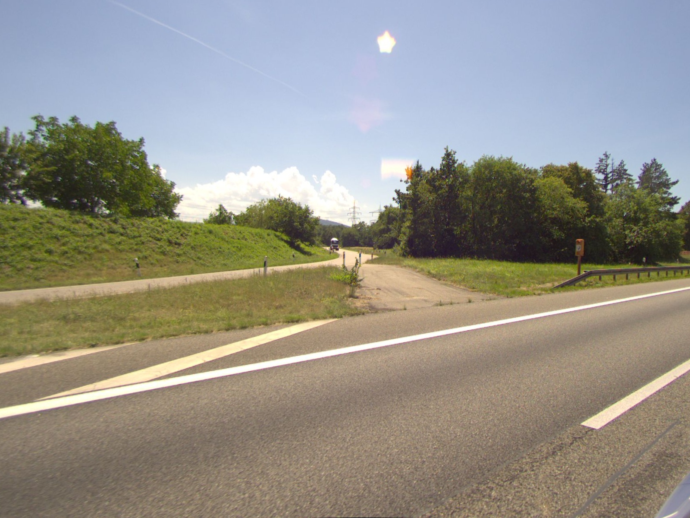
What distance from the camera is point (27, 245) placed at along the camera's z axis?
2252 centimetres

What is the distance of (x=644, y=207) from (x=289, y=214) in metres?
41.0

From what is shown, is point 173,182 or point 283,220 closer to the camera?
point 173,182

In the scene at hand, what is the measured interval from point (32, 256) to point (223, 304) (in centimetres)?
1565

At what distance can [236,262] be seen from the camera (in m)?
33.2

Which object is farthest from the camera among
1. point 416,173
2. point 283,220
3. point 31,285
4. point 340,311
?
point 283,220

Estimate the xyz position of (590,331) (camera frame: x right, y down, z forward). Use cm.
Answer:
(471, 134, 803)

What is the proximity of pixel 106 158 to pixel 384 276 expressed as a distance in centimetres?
2342

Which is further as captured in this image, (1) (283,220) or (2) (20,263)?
(1) (283,220)

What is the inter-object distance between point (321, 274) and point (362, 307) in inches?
288

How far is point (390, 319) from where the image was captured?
31.7 feet

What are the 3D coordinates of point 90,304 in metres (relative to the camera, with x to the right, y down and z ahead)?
(-6.31, 1.07, 10.94)

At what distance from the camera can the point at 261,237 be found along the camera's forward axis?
48.0 metres

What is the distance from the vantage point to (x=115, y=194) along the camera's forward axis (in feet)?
109

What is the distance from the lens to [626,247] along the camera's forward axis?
46.3 meters

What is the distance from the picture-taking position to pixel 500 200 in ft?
129

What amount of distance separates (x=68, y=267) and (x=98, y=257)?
8.39 ft

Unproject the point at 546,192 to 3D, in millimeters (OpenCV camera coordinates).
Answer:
(21345, -6751, 44362)

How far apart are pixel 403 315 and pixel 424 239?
111 ft

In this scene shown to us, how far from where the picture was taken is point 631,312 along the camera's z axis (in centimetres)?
1063

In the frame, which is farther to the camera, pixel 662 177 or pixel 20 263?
pixel 662 177

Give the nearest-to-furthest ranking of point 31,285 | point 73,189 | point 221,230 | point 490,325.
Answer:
point 490,325, point 31,285, point 73,189, point 221,230

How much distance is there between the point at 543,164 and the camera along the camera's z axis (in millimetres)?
44599
